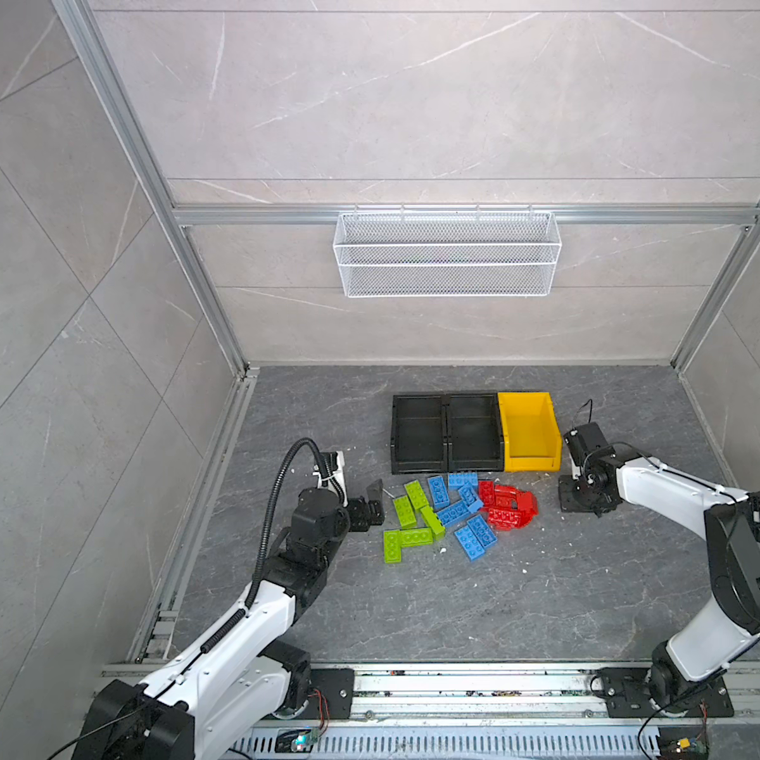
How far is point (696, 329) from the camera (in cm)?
116.7
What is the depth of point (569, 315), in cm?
114.6
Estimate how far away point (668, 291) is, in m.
1.11
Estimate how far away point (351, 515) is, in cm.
75.9
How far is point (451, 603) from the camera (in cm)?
84.5
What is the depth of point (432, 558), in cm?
90.0
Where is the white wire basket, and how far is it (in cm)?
(523, 260), 95.7 cm
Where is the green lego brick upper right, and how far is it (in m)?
(417, 496), 0.963 m
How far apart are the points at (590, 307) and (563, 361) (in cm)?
18.4
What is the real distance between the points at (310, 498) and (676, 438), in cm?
86.3
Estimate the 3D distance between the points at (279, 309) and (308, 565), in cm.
70.1
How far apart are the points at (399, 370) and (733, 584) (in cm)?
89.5
